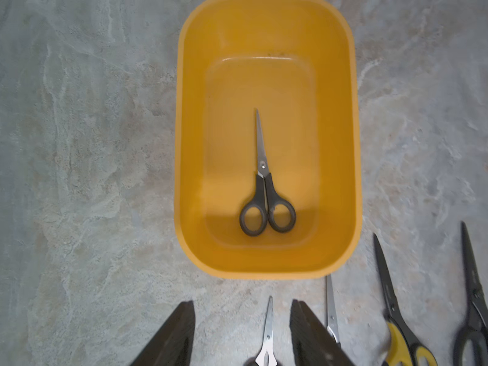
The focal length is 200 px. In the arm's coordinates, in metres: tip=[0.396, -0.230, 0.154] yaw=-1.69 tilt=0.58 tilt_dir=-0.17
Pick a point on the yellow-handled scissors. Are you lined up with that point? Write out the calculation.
Yellow-handled scissors: at (407, 349)
Spot straight below the gripper: (242, 254)
Gap right in the picture ≈ 0.178 m
Gap up in the picture ≈ -0.098 m
Picture right, in the arm's axes = (cos(yaw), sin(yaw)) = (cos(-1.69), sin(-1.69)) = (-0.119, -0.993)
Picture up, in the arm's axes = (-sin(yaw), cos(yaw)) = (0.993, -0.119)
Move = gap right · picture right + gap up · picture up = 0.178 · (-0.119, -0.993) + (-0.098) · (0.993, -0.119) = (-0.118, -0.165) m
New position = tip + move = (0.396, -0.230) + (-0.118, -0.165) = (0.278, -0.395) m
Length of the move = √((-0.118)² + (-0.165)²) = 0.203 m
Lined up (within 0.02 m)? 0.203 ≥ 0.02, so no
